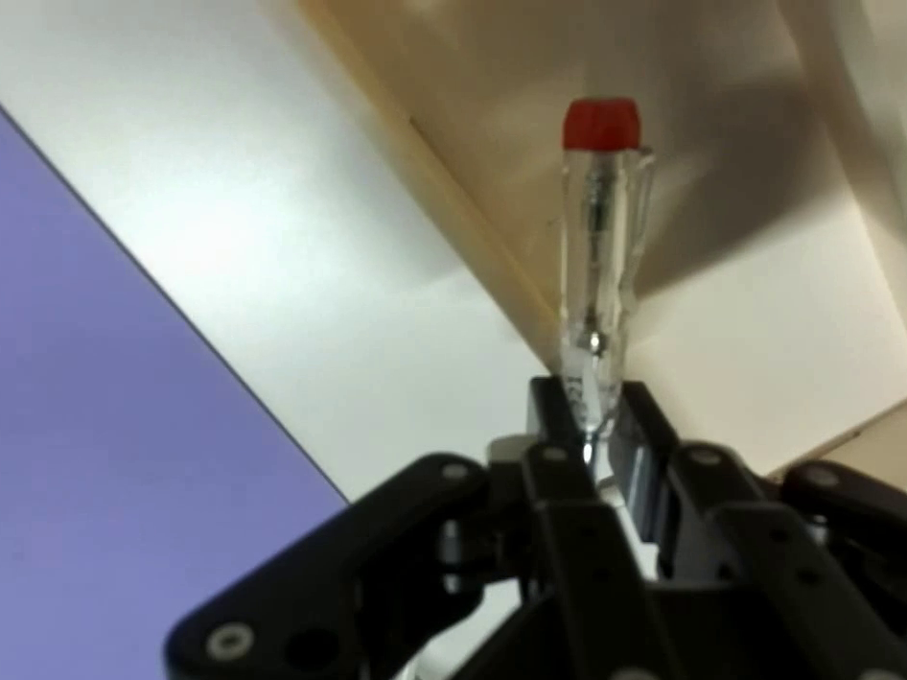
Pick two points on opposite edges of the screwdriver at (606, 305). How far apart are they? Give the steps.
Real span ≈ 7.2 cm
Opposite edges: (605, 432), (608, 98)
Span in the image = √((608 - 605)² + (432 - 98)²) = 334 px
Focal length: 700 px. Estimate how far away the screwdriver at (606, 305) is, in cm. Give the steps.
Distance = focal length · real span / span in the image = 700 · 7.2 / 334 = 15.1 cm
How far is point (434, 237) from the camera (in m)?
0.181
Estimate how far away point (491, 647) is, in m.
0.086
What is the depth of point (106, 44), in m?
0.150
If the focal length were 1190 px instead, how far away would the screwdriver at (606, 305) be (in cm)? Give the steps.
Distance = focal length · real span / span in the image = 1190 · 7.2 / 334 = 25.7 cm
